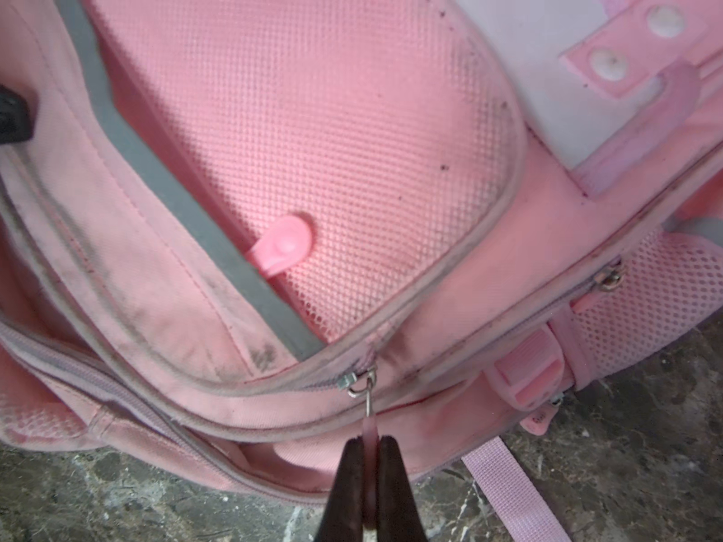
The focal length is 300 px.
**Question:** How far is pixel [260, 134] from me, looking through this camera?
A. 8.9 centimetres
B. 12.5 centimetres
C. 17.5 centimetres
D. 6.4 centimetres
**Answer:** A

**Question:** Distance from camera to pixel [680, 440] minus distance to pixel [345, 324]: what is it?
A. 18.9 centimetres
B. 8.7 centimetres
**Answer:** B

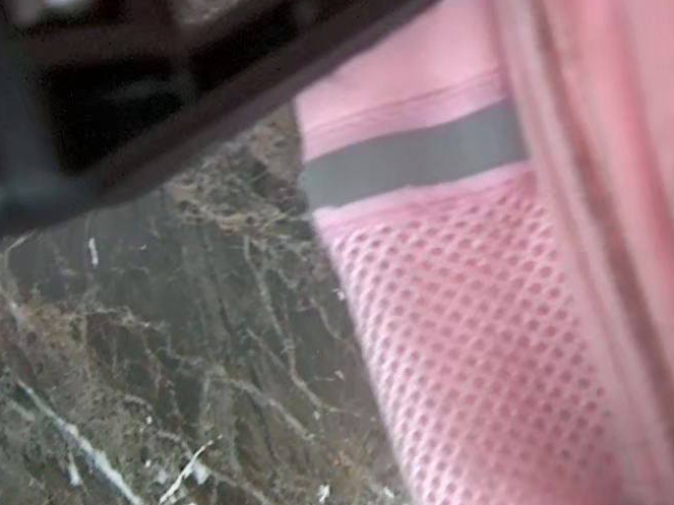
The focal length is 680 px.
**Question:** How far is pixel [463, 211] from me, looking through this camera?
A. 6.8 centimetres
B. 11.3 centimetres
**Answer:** B

